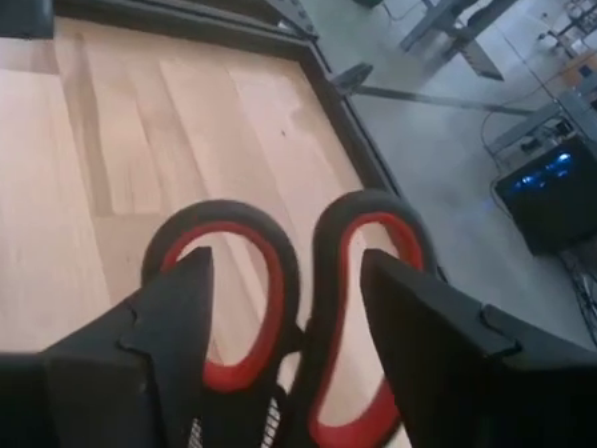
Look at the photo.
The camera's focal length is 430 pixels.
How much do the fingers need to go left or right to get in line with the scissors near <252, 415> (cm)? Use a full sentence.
The TCP must translate sideways to align with the scissors near <252, 415>, by 0.8 cm left.
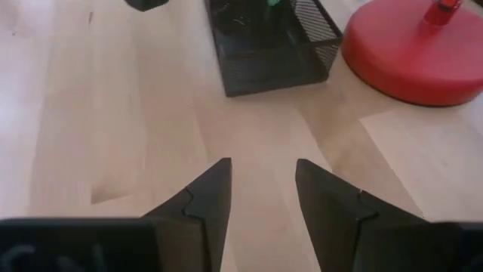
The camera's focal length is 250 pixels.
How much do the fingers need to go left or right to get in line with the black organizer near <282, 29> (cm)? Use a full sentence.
The TCP must translate sideways to align with the black organizer near <282, 29>, by 3.9 cm right.
